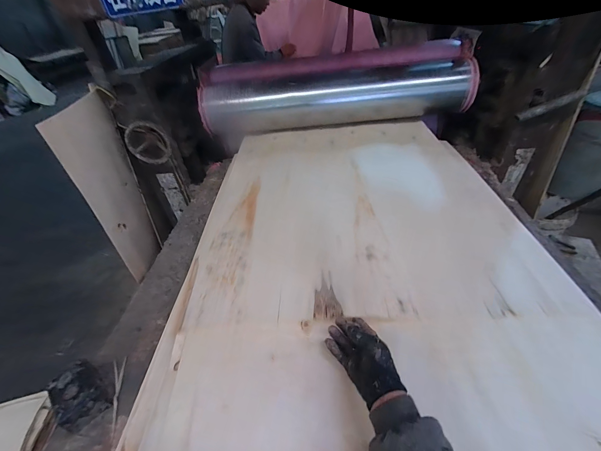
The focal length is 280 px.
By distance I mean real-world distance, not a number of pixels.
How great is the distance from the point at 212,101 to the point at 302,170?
1.821 feet

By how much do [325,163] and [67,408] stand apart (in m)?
0.941

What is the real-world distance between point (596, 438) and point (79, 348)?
2127 millimetres

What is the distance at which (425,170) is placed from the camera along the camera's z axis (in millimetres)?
961

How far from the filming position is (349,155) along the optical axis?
108.4cm

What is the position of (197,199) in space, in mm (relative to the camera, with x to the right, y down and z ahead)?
(-429, -108, 1147)

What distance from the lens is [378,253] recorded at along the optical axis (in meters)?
0.682

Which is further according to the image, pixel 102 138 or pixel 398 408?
pixel 102 138

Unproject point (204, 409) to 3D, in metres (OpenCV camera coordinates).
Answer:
(-0.161, 0.308, 0.461)

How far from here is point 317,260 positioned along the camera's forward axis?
0.664 meters

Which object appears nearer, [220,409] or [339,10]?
[220,409]

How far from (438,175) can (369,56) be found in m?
0.668

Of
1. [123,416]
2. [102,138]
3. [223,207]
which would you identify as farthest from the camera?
[102,138]

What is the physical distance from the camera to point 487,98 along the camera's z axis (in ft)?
4.177

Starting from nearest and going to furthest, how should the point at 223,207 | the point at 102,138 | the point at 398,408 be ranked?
the point at 398,408, the point at 223,207, the point at 102,138

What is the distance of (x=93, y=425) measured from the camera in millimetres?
544

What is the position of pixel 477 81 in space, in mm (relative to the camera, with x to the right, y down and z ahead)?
(736, -596, 1146)

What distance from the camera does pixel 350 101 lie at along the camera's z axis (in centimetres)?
124.9

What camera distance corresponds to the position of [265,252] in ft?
2.342

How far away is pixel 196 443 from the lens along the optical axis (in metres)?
0.429

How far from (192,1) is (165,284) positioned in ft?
2.821

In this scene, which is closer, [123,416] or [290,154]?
[123,416]

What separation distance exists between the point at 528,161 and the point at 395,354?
1.186m
